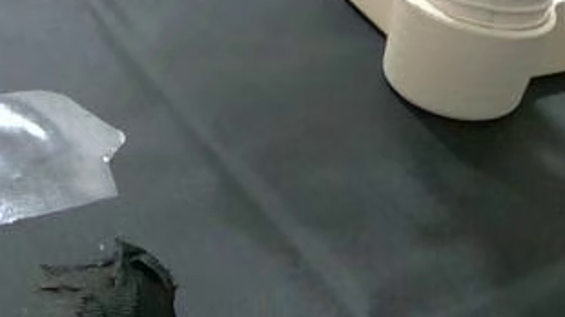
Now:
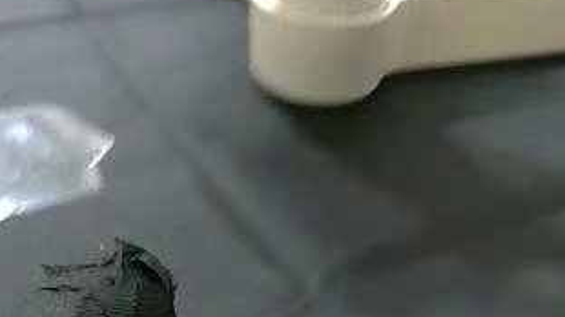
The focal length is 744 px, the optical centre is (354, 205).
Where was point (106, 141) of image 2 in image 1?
[118, 134]
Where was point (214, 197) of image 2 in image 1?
[244, 206]
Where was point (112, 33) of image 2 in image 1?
[112, 5]
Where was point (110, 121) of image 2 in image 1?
[120, 111]
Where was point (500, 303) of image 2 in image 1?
out of view
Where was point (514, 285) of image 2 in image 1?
out of view
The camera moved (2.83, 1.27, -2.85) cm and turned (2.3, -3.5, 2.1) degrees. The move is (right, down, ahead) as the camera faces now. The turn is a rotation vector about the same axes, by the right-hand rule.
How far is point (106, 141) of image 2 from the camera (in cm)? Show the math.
In image 1: (118, 134)
Lens distortion: small
With the camera's turn undone = (118, 134) rotated by (-2.3, 3.5, -2.1) degrees = (166, 173)
Shift in x = 166 - 106 = 60 px
Pixels from centre = 166 - 354 = -188 px
Depth = (focal length · move right - pixels from centre · move ahead) / shift = (744 · 2.83 - (-188) · (-2.85)) / 60 = (2105.52 - 535.8) / 60 = 1569.72 / 60 = 26.2 cm
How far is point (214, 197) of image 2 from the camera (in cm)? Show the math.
In image 1: (244, 206)
Lens distortion: small
With the camera's turn undone = (244, 206) rotated by (-2.3, 3.5, -2.1) degrees = (291, 239)
Shift in x = 291 - 214 = 77 px
Pixels from centre = 291 - 354 = -63 px
Depth = (focal length · move right - pixels from centre · move ahead) / shift = (744 · 2.83 - (-63) · (-2.85)) / 77 = (2105.52 - 179.55) / 77 = 1925.97 / 77 = 25.0 cm
